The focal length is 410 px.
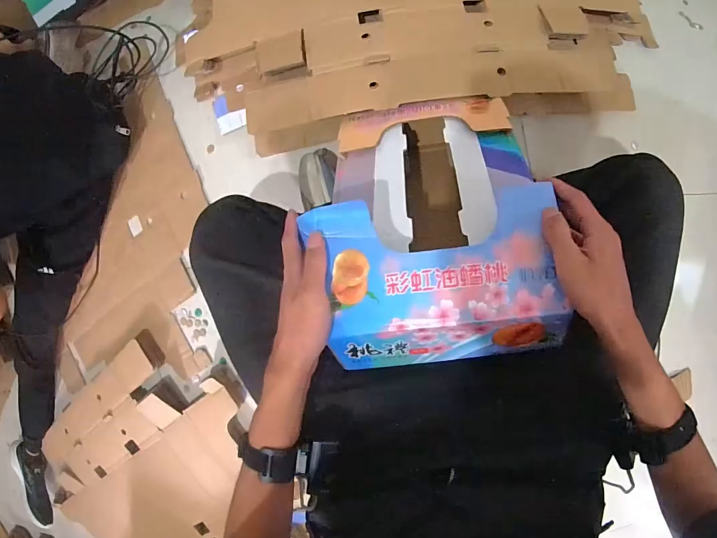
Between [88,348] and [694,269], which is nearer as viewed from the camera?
[694,269]

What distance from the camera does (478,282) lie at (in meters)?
0.36

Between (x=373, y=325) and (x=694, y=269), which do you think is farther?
(x=694, y=269)

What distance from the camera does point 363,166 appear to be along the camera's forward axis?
0.55m

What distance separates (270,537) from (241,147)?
2.130ft

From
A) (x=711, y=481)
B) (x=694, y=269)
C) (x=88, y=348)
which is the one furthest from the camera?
(x=88, y=348)

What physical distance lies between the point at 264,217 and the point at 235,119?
324 mm

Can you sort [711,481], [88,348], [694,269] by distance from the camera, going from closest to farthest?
1. [711,481]
2. [694,269]
3. [88,348]

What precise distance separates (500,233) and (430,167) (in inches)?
11.79

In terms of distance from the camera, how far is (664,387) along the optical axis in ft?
0.90

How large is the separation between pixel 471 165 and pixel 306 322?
282 millimetres

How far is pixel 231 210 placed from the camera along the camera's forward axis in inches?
20.80

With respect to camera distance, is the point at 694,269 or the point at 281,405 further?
the point at 694,269

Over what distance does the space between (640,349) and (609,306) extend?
4.8 cm

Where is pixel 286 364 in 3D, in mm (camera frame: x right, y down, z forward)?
(-67, 86, 364)

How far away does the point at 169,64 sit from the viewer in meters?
0.74

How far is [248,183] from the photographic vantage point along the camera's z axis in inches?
29.17

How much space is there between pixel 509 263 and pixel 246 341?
12.79 inches

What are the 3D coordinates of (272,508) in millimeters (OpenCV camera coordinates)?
(-89, 226, 341)

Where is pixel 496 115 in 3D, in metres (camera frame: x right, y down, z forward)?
(0.184, -0.219, 0.523)

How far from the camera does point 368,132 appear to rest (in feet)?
1.90

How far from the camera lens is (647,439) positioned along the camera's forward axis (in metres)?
0.29

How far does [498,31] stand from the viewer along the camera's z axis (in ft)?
1.86
